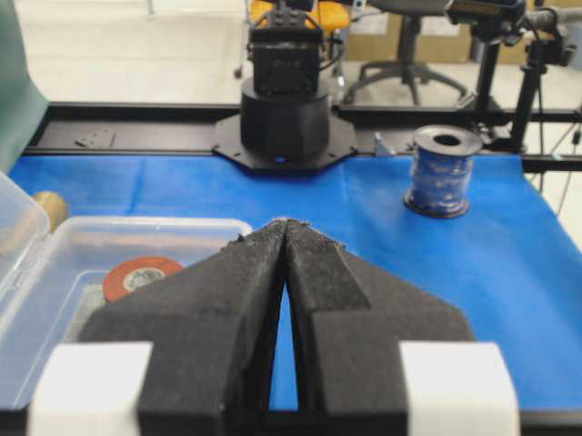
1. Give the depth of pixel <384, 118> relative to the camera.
about 0.921 m
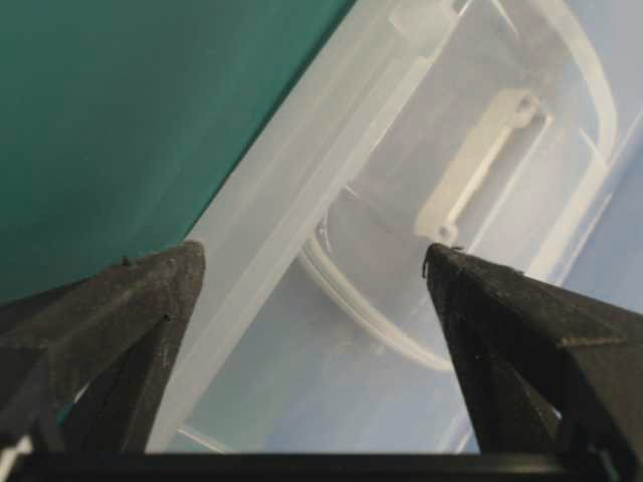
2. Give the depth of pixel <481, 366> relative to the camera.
about 0.135 m
